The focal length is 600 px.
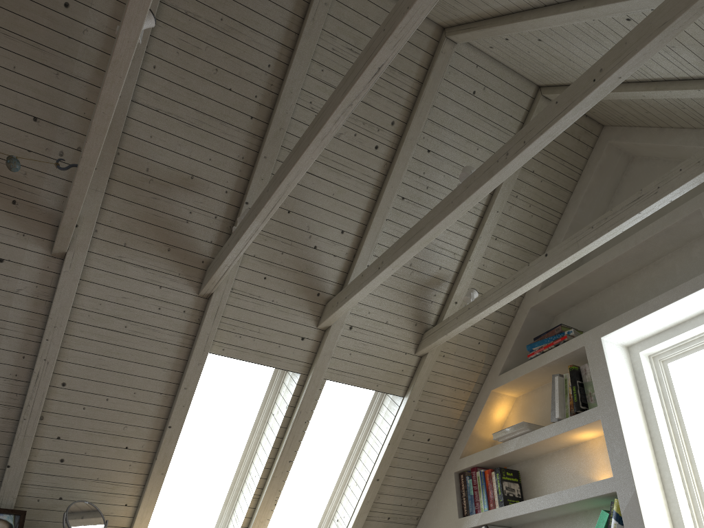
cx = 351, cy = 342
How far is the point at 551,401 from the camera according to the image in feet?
10.9

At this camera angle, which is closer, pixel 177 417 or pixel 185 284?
pixel 185 284

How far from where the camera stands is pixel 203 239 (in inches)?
103

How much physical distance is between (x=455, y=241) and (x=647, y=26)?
153 cm

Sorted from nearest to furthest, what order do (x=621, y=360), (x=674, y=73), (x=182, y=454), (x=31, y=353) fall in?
(x=674, y=73) < (x=31, y=353) < (x=621, y=360) < (x=182, y=454)

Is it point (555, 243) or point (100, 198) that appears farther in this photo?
point (555, 243)

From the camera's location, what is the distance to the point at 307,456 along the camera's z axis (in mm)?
3548

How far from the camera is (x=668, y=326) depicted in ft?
9.20

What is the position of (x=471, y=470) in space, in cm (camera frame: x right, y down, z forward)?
(69, 74, 349)

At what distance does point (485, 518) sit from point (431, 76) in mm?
2240

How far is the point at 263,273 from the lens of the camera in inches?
109

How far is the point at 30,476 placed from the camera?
2.69 meters

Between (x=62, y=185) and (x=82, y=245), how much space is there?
234 millimetres

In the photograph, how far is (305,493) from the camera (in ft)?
12.0

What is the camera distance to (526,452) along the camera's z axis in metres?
3.24

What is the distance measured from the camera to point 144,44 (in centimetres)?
222

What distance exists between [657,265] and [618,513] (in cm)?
121

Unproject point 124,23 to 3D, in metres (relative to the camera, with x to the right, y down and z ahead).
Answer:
(-0.57, -0.81, 1.53)

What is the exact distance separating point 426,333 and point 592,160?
1266mm

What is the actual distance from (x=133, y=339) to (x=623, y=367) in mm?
2281

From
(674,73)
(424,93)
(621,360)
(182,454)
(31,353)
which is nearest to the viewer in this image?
(674,73)

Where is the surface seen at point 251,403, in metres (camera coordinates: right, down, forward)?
(-0.55, 0.33, 3.28)
